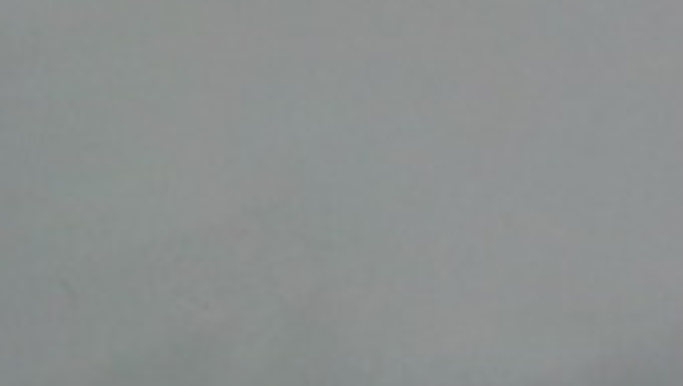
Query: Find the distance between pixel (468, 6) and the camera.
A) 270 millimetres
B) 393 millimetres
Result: A) 270 millimetres
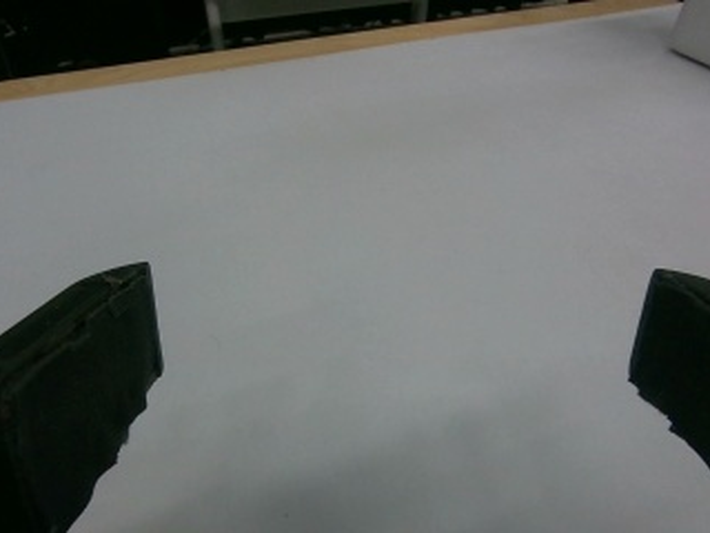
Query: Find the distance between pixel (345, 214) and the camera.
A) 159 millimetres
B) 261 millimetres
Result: B) 261 millimetres
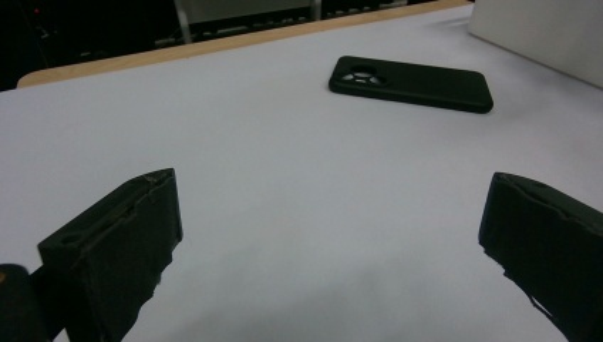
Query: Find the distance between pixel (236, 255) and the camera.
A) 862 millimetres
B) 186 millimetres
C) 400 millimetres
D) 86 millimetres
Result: B) 186 millimetres
